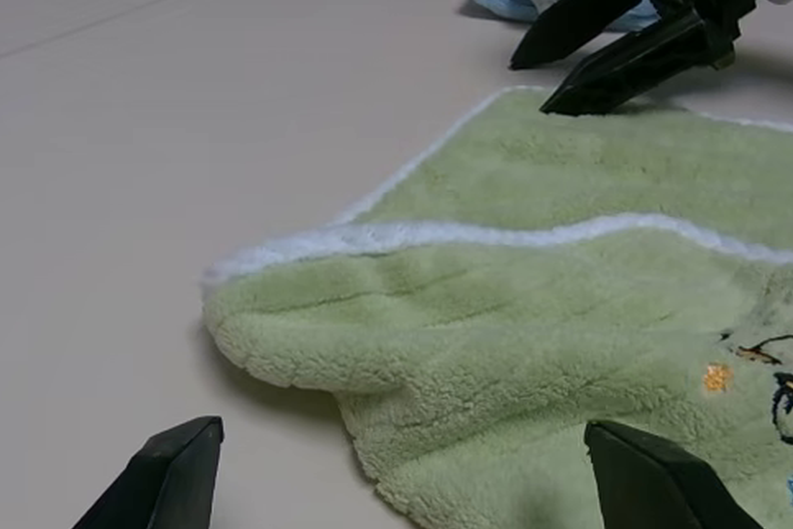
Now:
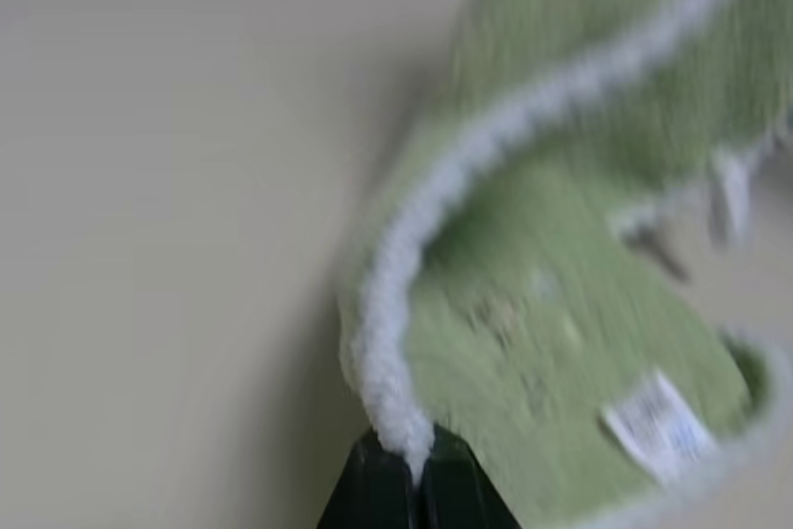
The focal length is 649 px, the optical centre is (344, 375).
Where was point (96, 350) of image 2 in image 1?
[77, 313]
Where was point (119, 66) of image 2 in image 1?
[70, 48]
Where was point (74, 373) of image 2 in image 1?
[59, 338]
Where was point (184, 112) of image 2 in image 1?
[140, 80]
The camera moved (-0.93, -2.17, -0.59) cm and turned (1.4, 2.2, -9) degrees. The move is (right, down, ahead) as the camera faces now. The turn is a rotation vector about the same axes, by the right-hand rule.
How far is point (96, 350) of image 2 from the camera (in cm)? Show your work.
Match in image 1: (77, 313)
Lens distortion: small
Corrected for the turn = (77, 313) rotated by (-1.4, -2.2, 9) degrees = (60, 285)
Shift in y = 285 - 350 = -65 px
Pixels from centre = 285 - 375 = -90 px
Depth = (focal length · move down - pixels from centre · move ahead) / shift = (649 · (-2.17) - (-90) · (-0.59)) / (-65) = (-1408.33 - 53.1) / (-65) = -1461.43 / (-65) = 22.5 cm
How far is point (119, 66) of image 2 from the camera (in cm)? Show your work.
Match in image 1: (70, 48)
Lens distortion: small
Corrected for the turn = (70, 48) rotated by (-1.4, -2.2, 9) degrees = (98, 22)
Shift in y = 22 - 66 = -44 px
Pixels from centre = 22 - 375 = -353 px
Depth = (focal length · move down - pixels from centre · move ahead) / shift = (649 · (-2.17) - (-353) · (-0.59)) / (-44) = (-1408.33 - 208.27) / (-44) = -1616.6 / (-44) = 36.7 cm
